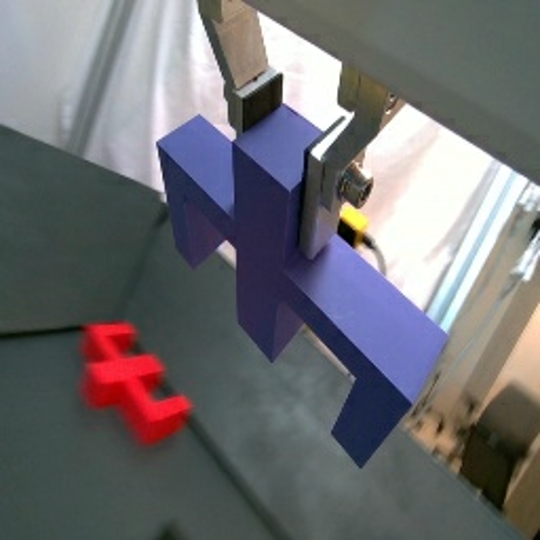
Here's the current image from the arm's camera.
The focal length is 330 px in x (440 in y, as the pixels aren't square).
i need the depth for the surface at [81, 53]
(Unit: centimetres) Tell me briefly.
Looks like 90.7 centimeters.
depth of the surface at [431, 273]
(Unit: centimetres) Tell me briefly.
Around 53.1 centimeters.
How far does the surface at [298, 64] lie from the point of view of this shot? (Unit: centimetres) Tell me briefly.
The surface at [298, 64] sits about 66.5 centimeters away.
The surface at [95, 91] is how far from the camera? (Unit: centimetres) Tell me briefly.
That's 89.6 centimeters.
